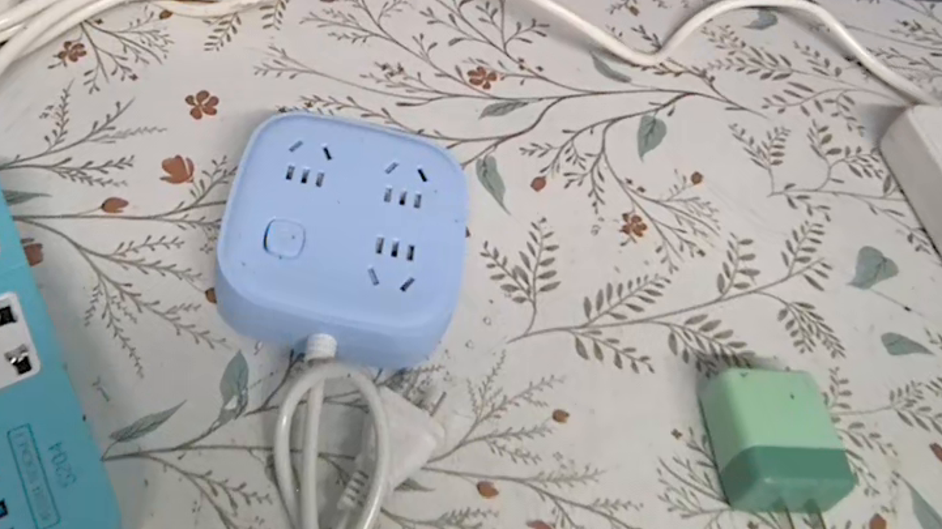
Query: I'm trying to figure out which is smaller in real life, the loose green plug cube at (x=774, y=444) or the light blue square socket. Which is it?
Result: The loose green plug cube
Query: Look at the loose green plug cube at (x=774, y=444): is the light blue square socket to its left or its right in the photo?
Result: Left
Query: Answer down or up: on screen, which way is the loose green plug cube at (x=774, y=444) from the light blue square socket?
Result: Down
